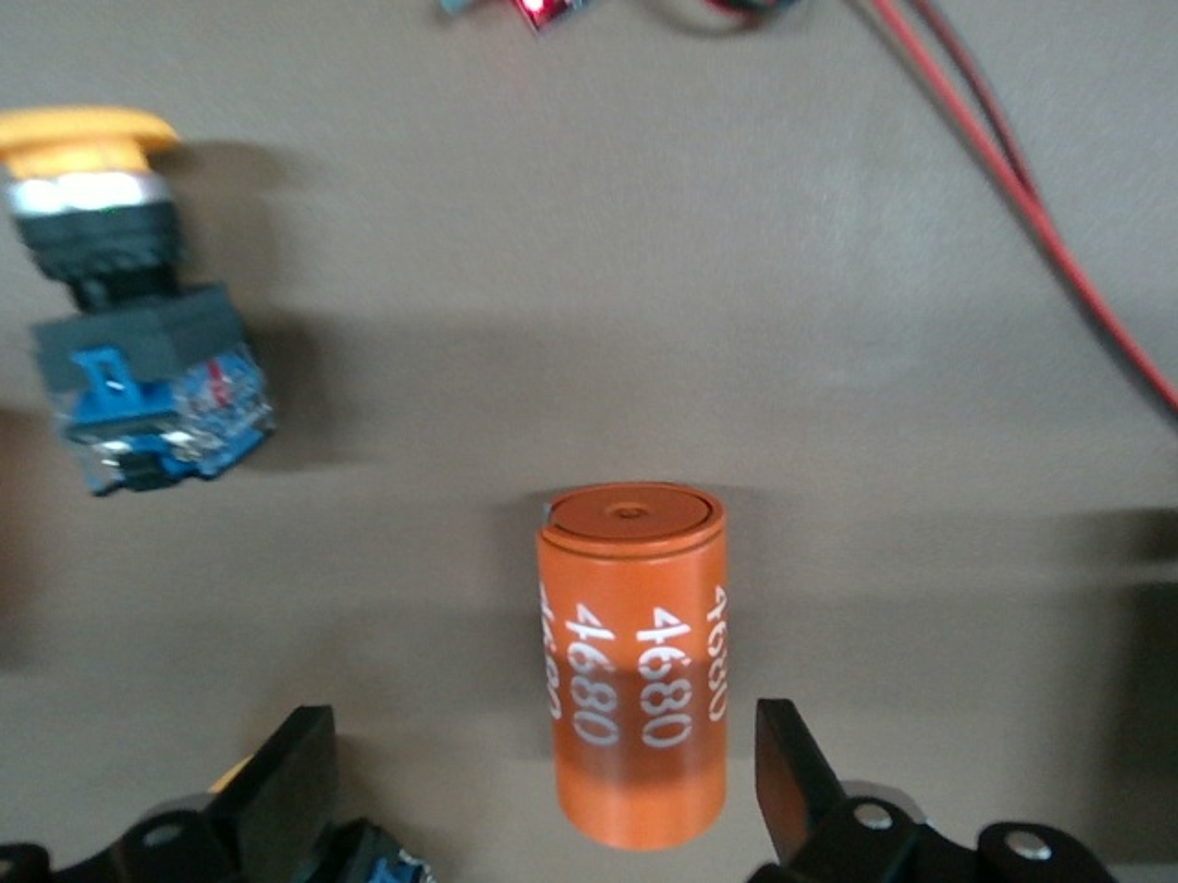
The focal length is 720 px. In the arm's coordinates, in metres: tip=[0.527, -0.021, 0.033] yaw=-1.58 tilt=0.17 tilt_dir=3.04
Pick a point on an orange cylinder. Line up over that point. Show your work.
Orange cylinder: at (635, 679)
Where the gripper would land: (551, 709)
Offset right in the image ~ 0.020 m
Offset up in the image ~ 0.013 m
Image right, in the arm's axes = (cos(yaw), sin(yaw)) = (cos(-1.58), sin(-1.58)) = (-0.009, -1.000)
Image up, in the arm's axes = (-sin(yaw), cos(yaw)) = (1.000, -0.009)
Move = offset right * image right + offset up * image up = 0.020 * (-0.009, -1.000) + 0.013 * (1.000, -0.009) = (0.013, -0.020) m
Target = tip + move = (0.527, -0.021) + (0.013, -0.020) = (0.540, -0.041) m
Distance to move = sqrt(0.013**2 + (-0.020)**2) = 0.024 m
Already lined up (within 0.02 m)? 0.024 >= 0.02, so no
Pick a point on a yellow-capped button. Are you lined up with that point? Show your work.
Yellow-capped button: at (120, 295)
Where the gripper would land: (551, 709)
Offset right in the image ~ -0.091 m
Offset up in the image ~ 0.096 m
Image right, in the arm's axes = (cos(yaw), sin(yaw)) = (cos(-1.58), sin(-1.58)) = (-0.009, -1.000)
Image up, in the arm's axes = (-sin(yaw), cos(yaw)) = (1.000, -0.009)
Move = offset right * image right + offset up * image up = -0.091 * (-0.009, -1.000) + 0.096 * (1.000, -0.009) = (0.097, 0.090) m
Target = tip + move = (0.527, -0.021) + (0.097, 0.090) = (0.624, 0.069) m
Distance to move = sqrt(0.097**2 + 0.090**2) = 0.132 m
Lined up (within 0.02 m)? 0.132 >= 0.02, so no
